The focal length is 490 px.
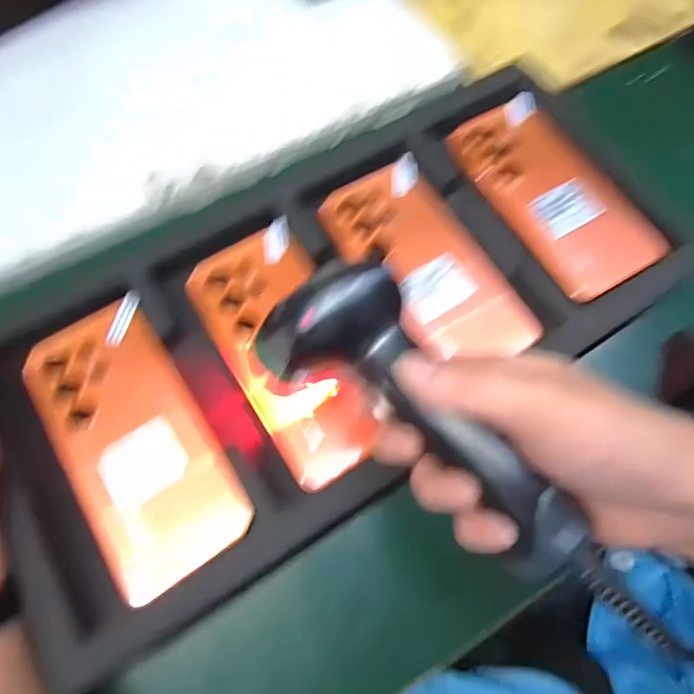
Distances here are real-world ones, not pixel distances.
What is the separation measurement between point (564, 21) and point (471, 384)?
1.689 ft

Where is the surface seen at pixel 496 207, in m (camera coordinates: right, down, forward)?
(0.113, -0.106, 0.373)

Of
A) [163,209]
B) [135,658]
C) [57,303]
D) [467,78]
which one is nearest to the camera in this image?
[135,658]

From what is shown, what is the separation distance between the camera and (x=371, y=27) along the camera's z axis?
49.5cm

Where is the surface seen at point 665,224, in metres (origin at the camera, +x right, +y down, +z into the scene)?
(0.235, -0.091, 0.366)

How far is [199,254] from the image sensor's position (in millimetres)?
350

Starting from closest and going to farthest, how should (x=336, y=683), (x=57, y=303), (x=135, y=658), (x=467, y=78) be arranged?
1. (x=135, y=658)
2. (x=336, y=683)
3. (x=57, y=303)
4. (x=467, y=78)

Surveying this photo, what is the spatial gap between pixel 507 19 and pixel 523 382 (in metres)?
0.50

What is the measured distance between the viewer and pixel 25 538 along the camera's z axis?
0.872ft

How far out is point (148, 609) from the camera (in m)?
0.27

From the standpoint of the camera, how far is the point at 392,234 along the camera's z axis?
1.159 feet

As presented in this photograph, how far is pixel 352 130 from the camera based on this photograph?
0.45 metres

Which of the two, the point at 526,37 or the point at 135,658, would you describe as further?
the point at 526,37

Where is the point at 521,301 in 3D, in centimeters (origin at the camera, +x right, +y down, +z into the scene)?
(11.9, -3.1, 33.7)

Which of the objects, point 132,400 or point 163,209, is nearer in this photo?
point 132,400

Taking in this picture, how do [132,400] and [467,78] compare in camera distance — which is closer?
[132,400]

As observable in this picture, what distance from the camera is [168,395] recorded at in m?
0.31

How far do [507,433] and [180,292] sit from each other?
0.771 feet

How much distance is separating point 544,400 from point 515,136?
0.942ft

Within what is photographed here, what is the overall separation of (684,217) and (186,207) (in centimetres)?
38.8

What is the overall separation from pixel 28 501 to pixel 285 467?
144mm

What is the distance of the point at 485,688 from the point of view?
0.41 m

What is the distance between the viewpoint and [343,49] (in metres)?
0.49
